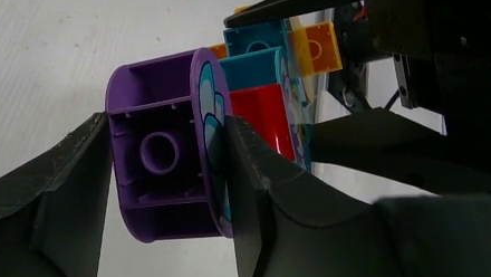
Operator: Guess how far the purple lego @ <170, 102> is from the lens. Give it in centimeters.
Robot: 13.4
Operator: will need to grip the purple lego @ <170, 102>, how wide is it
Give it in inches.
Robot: 1.4
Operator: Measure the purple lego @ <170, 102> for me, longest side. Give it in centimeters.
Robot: 6.1
